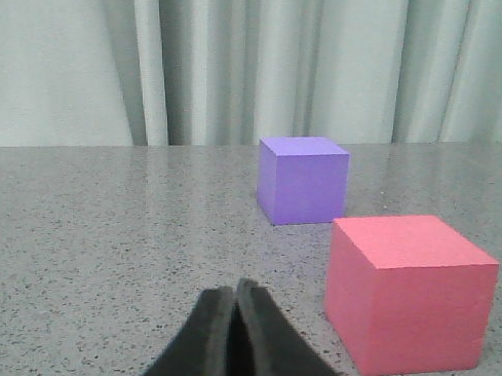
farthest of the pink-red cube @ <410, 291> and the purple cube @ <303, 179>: purple cube
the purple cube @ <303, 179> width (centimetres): 8
